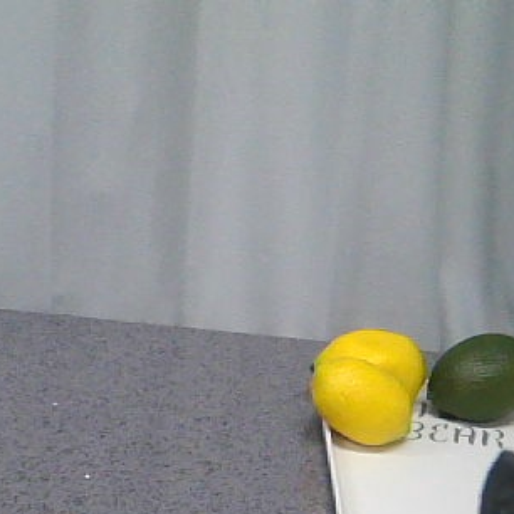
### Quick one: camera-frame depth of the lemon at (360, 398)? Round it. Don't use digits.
fifty-seven centimetres

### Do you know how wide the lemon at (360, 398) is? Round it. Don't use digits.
seven centimetres

